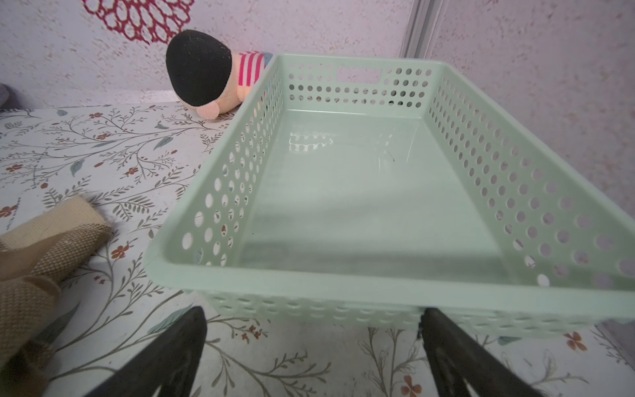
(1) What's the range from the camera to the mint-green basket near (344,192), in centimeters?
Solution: Approximately 24.9 cm
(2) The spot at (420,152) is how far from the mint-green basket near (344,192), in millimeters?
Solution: Approximately 136 mm
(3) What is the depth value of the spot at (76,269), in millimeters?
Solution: Approximately 184 mm
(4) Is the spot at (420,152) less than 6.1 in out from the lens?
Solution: No
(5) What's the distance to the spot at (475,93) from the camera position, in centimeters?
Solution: Approximately 24.6 cm
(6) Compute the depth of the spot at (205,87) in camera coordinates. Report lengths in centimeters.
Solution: Approximately 31.4 cm
